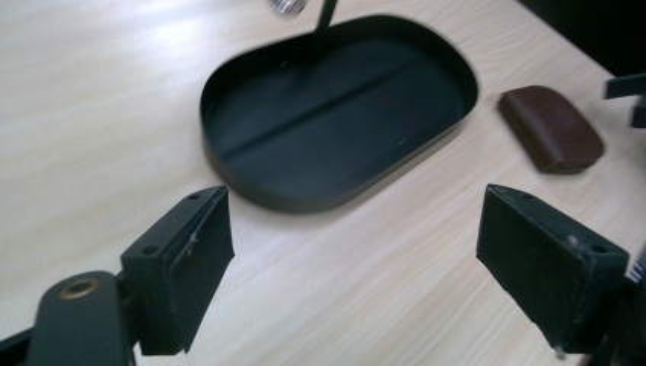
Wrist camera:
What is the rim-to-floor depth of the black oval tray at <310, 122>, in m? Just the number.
0.03
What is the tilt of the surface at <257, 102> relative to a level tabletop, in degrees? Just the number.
0
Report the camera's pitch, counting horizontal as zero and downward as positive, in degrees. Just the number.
57
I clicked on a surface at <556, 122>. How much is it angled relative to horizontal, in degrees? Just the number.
2
